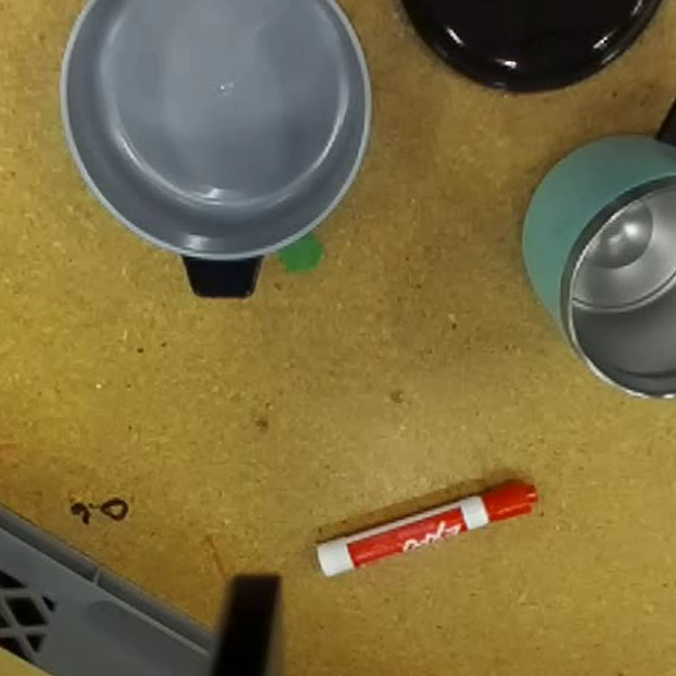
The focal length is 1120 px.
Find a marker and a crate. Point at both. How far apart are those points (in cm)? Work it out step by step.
Marker: at (503, 503), depth ~ 59.4 cm
Crate: at (26, 590), depth ~ 58.6 cm
Difference across the image ~ 25.3 cm
Depth difference = 59.4 - 58.6 = 0.8 cm
Straight-line distance = sqrt(difference across the image**2 + depth difference**2) = sqrt(25.3**2 + 0.8**2) = 25.3 cm
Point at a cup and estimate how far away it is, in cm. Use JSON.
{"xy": [653, 250], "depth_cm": 53.0}
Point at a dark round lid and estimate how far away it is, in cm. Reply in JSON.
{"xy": [531, 0], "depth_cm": 47.8}
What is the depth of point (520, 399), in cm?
58.1
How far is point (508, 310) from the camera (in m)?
0.559
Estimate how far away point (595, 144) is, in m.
0.499
